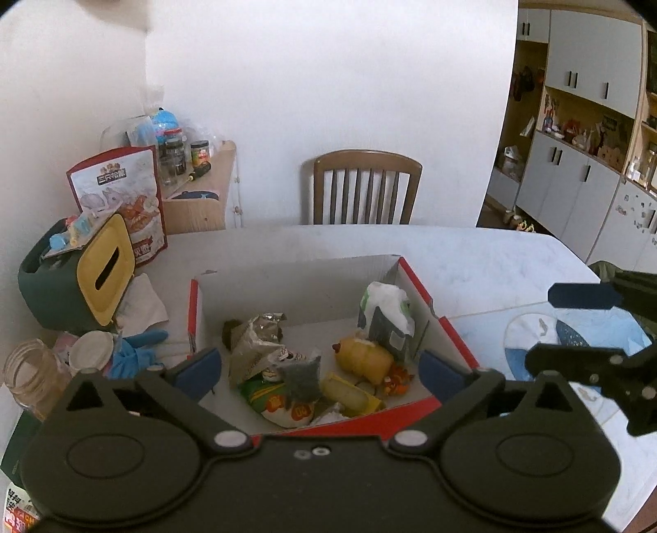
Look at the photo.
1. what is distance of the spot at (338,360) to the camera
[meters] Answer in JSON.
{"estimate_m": 0.357}
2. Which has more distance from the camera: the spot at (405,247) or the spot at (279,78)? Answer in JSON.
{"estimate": "spot at (279,78)"}
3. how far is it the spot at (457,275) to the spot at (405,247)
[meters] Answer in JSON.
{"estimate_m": 0.121}
